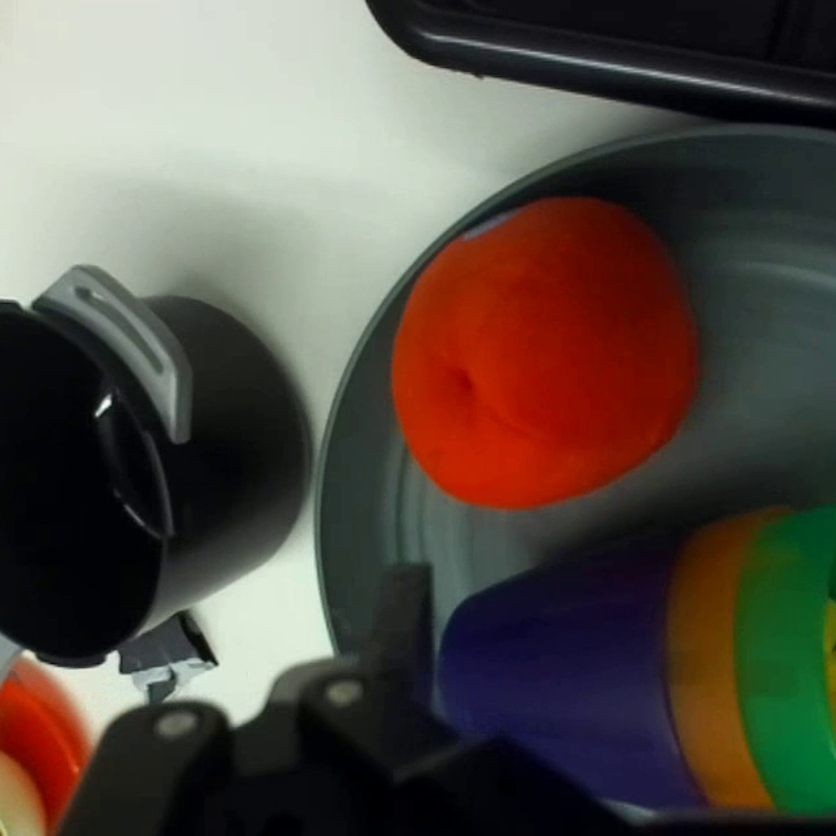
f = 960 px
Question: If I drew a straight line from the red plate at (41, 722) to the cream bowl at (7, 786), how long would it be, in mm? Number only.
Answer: 30

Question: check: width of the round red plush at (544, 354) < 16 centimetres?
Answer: Yep.

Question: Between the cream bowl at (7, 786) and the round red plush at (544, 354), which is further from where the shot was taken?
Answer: cream bowl

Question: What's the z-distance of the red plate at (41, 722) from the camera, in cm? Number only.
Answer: 44.6

